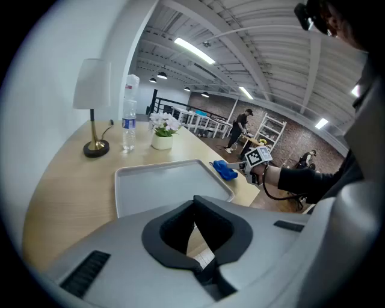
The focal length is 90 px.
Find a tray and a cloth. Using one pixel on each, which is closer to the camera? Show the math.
Tray: at (169, 180), depth ≈ 32.4 cm
Cloth: at (225, 170), depth ≈ 45.4 cm
Compare the depths: 32.4 < 45.4
Answer: tray
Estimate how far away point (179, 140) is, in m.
0.688
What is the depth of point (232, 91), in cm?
471.2
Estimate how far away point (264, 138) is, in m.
3.829
